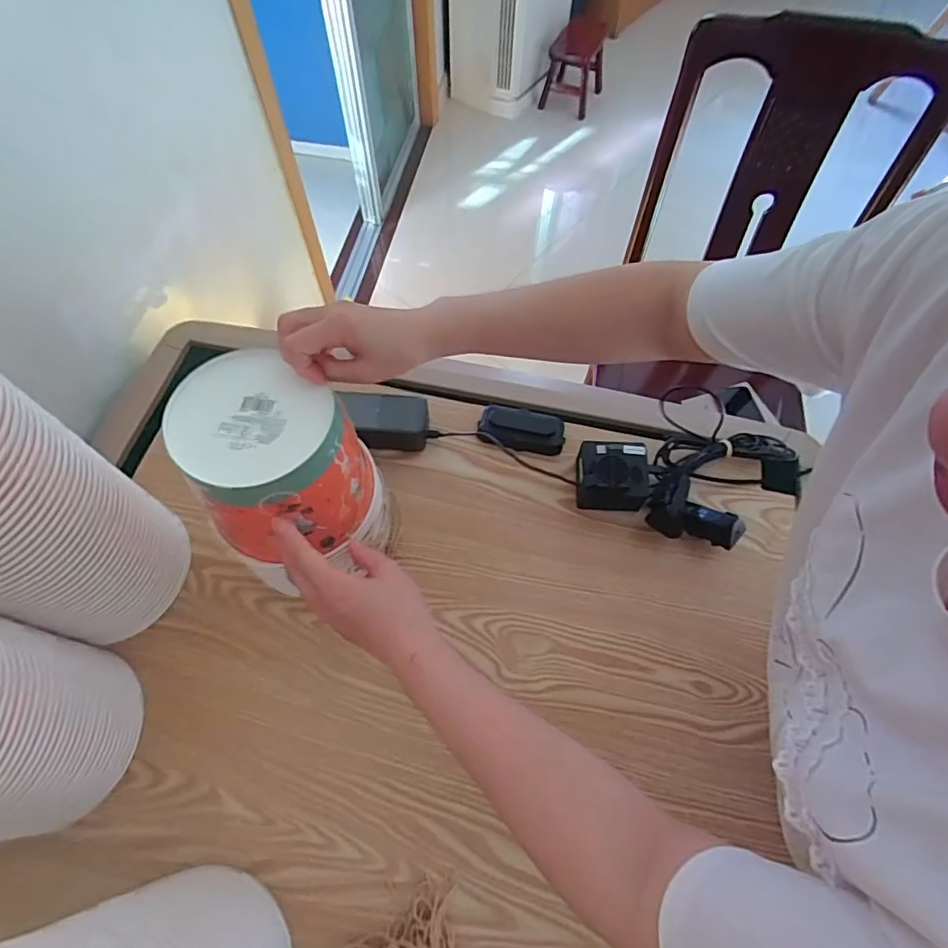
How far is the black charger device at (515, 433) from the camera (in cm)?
69.2
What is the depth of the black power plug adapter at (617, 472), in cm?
65.6
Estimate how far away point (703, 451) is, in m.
0.632
